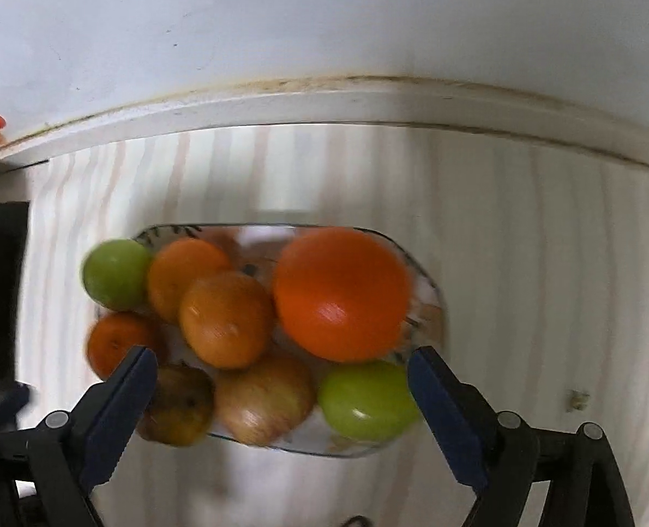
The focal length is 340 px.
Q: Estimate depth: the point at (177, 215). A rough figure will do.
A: 10 inches
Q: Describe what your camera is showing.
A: Two dark gripper fingers reach toward a patterned dish piled with orange, green and brownish round produce on a striped surface.
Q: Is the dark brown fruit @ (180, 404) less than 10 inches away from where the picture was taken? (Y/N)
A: Y
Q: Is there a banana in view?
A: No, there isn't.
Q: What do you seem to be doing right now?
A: I seem to be reaching to pick something from, or place something in, a dish of produce.
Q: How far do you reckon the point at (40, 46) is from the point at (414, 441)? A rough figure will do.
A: 16 inches
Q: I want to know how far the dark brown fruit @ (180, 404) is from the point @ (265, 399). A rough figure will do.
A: 2 inches
